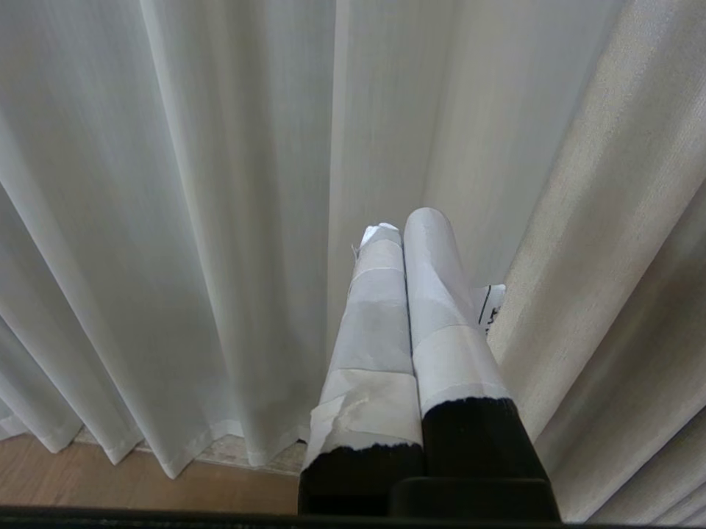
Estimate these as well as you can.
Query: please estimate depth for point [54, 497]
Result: about 1.005 metres
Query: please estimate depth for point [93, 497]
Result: about 1.002 metres
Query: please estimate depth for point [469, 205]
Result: about 0.441 metres
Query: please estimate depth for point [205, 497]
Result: about 0.999 metres
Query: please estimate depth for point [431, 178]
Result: about 0.450 metres
